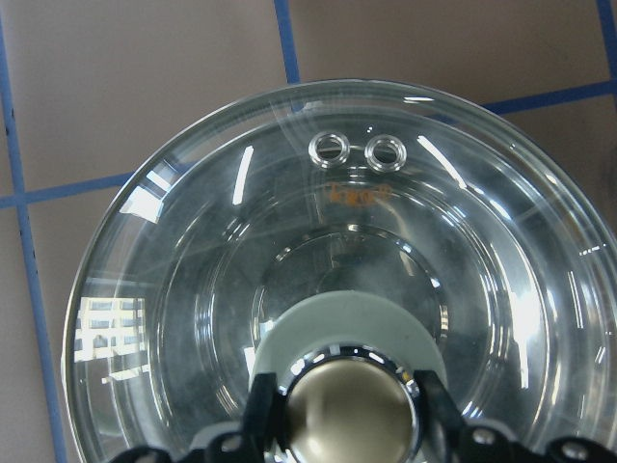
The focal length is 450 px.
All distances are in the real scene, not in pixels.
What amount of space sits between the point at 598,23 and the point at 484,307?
0.854ft

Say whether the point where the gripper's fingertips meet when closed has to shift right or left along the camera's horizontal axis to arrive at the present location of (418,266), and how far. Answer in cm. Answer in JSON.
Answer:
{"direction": "right", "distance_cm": 4.2}

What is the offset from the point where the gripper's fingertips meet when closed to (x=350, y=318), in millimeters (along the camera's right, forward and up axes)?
(2, 2, 27)

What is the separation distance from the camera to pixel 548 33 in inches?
13.24

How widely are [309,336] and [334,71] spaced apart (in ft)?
0.823

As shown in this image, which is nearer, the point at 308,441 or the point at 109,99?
the point at 308,441

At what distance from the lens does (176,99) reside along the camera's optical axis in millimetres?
363

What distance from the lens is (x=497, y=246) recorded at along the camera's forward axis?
207 mm

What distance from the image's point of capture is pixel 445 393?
0.136 m

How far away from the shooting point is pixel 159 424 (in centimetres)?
21.1

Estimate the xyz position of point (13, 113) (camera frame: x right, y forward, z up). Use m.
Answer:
(-0.256, 0.377, 0.098)

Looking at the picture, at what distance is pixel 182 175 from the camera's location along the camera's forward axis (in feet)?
0.666

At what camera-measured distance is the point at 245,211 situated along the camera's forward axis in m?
0.219

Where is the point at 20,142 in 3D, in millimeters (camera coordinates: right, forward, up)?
(-249, 375, 73)

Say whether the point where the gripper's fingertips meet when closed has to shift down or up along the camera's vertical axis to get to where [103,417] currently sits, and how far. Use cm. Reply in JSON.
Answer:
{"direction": "down", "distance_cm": 2.4}

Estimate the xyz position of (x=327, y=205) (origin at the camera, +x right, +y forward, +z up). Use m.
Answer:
(0.006, 0.222, 0.011)

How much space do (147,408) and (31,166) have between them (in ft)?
0.876

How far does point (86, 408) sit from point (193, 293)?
6.7 centimetres

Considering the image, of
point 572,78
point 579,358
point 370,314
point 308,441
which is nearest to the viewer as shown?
point 308,441

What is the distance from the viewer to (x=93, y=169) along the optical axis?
1.209 feet

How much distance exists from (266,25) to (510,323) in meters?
0.286

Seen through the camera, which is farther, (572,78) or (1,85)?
(1,85)

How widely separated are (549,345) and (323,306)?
114mm

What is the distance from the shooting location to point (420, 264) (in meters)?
0.226

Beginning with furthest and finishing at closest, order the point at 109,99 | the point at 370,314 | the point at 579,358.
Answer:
the point at 109,99
the point at 579,358
the point at 370,314

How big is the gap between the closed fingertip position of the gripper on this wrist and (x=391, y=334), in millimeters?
28

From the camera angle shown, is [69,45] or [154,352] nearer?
[154,352]
